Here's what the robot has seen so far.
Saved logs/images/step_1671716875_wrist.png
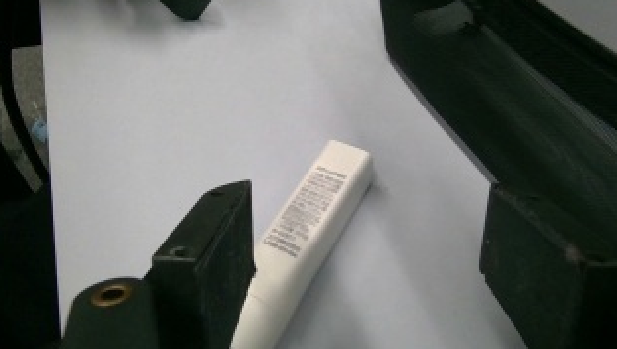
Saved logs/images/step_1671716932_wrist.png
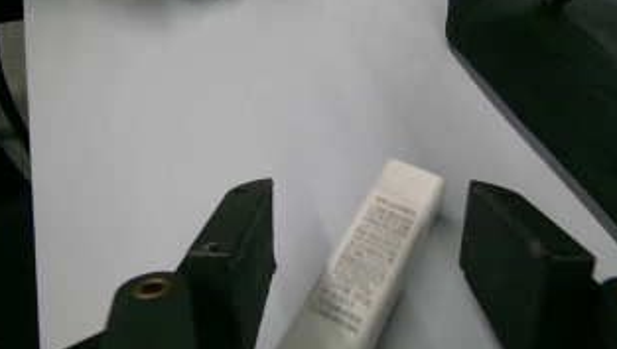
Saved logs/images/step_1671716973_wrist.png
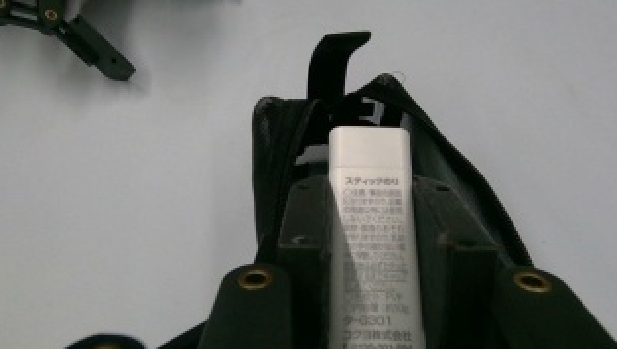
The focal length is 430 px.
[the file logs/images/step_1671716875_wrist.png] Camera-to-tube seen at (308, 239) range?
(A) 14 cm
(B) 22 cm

(A)

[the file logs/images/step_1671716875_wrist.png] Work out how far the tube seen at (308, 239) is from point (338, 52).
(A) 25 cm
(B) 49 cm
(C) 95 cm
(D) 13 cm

(D)

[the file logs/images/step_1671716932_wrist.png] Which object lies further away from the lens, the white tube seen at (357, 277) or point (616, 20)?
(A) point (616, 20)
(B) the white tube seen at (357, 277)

(A)

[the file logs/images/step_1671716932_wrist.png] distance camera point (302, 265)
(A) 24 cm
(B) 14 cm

(B)

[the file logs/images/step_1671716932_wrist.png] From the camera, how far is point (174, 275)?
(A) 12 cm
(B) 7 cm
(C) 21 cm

(B)

